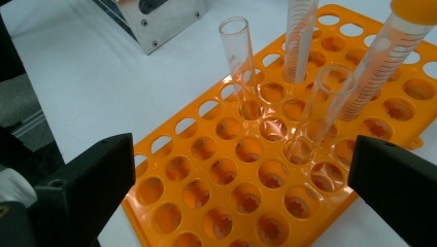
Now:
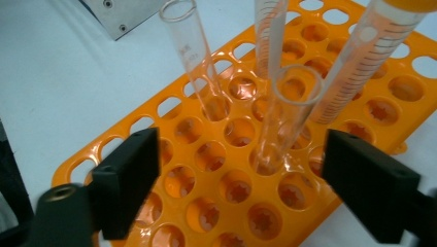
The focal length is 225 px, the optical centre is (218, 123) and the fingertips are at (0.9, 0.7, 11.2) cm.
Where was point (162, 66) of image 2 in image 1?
[191, 77]
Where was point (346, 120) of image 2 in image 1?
[367, 118]
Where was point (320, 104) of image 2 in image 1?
[343, 104]
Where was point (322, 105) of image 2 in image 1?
[345, 105]
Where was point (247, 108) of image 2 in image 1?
[279, 108]
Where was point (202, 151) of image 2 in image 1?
[237, 148]
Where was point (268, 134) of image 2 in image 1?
[306, 122]
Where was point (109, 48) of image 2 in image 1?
[143, 62]
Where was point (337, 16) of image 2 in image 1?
[352, 30]
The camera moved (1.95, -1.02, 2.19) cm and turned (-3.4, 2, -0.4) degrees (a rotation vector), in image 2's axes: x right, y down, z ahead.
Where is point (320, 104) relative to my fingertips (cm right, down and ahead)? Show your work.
Match in image 1: (343, 104)
Lens distortion: small, but the point shifts too little to triangulate reliably
Depth by eye: about 11.8 cm
Right of the camera = (x - centre x) * depth / focal length = (320 - 218) * 11.8 / 225 = 5.3 cm
Down from the camera = (y - centre y) * depth / focal length = (104 - 123) * 11.8 / 225 = -1.0 cm
Offset = (right, down, depth) - fingertips = (5.3, -1.0, 11.8) - (0.9, 0.7, 11.2) = (4.4, -1.7, 0.6) cm
Is that point where the fingertips would close? maybe
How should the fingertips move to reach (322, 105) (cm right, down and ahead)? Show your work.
Match in image 1: (345, 105)
Lens distortion: small, but the point shifts too little to triangulate reliably
Depth by eye: about 11.7 cm
Right of the camera = (x - centre x) * depth / focal length = (322 - 218) * 11.7 / 225 = 5.4 cm
Down from the camera = (y - centre y) * depth / focal length = (105 - 123) * 11.7 / 225 = -0.9 cm
Offset = (right, down, depth) - fingertips = (5.4, -0.9, 11.7) - (0.9, 0.7, 11.2) = (4.5, -1.6, 0.5) cm
Is that point where the fingertips would close? maybe
